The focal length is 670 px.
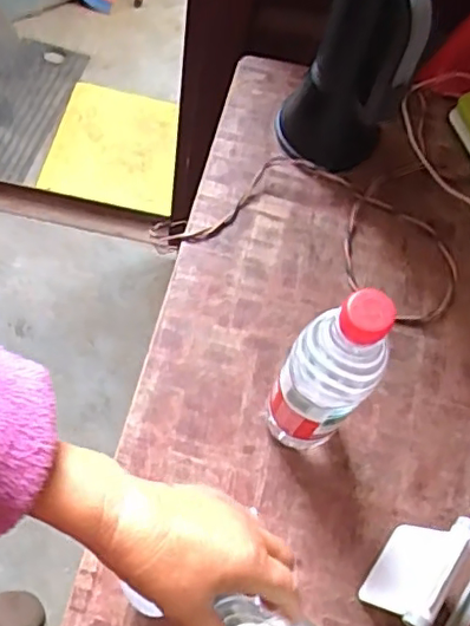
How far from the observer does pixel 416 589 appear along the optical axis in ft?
1.609

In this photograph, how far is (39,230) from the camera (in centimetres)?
135.9

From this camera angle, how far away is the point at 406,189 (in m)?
0.701

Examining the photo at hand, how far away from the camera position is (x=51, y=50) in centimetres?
152.3

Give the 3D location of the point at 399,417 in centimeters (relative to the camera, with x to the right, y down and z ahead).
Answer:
(14.9, 9.6, 62.1)

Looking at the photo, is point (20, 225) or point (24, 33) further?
point (24, 33)

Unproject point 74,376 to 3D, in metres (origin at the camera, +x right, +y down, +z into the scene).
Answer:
(-0.315, 0.124, 1.291)

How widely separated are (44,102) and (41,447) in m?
1.294

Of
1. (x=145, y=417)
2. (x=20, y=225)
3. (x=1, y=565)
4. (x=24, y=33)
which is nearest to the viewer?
(x=145, y=417)

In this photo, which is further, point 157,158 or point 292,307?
point 157,158

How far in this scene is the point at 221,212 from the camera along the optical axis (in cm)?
67.7

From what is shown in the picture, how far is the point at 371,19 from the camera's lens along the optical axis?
0.582 m

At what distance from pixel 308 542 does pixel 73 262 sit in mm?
931

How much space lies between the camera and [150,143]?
4.750 feet

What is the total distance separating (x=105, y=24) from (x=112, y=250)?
0.594 metres

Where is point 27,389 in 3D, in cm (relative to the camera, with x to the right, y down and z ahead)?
(-10.6, 3.9, 33.5)

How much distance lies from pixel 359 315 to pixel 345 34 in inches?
12.43

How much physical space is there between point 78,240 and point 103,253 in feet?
0.196

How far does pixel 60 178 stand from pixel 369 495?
3.434ft

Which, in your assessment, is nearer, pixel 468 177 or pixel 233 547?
pixel 233 547

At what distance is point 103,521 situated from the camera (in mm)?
343

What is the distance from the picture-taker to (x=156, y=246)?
52.91 inches

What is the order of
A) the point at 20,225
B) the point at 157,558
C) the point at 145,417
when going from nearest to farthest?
the point at 157,558 → the point at 145,417 → the point at 20,225
